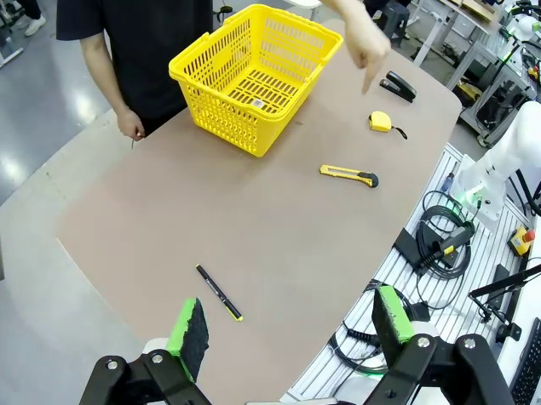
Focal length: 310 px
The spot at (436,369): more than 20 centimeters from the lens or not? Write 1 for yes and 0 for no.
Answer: 0
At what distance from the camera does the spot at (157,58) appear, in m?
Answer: Somewhere near 0.685 meters.
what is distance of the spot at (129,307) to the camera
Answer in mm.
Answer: Looks like 525 millimeters.
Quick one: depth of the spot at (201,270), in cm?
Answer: Roughly 57.1 centimeters from the viewpoint.
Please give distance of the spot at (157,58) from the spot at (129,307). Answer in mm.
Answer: It's about 589 millimeters.
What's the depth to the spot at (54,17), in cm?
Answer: 234.0 centimeters.
